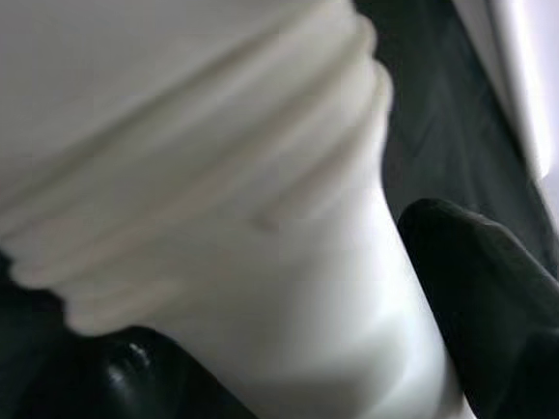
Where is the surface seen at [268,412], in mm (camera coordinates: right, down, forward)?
(-2, 34, 67)

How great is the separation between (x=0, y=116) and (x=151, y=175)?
26 millimetres

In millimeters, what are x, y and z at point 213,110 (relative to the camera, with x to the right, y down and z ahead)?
(-11, -17, 65)

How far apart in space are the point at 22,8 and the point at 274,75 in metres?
0.040

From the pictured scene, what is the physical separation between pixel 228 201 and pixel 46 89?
35mm

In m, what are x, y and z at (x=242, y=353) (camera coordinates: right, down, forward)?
(-0.006, 0.023, 0.062)

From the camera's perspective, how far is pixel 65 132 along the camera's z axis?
0.215 feet

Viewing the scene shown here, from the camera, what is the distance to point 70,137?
6.6 centimetres

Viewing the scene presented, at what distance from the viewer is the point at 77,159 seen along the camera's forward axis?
2.62 inches

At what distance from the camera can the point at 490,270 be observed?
62 mm

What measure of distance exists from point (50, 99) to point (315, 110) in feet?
0.143

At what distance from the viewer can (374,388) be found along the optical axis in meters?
0.060

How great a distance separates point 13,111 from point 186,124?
0.028 metres

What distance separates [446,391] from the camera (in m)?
0.064

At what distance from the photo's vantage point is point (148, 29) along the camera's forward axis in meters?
0.062

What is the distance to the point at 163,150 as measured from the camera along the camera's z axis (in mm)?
66

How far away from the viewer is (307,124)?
0.218ft

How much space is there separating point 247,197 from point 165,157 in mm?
16
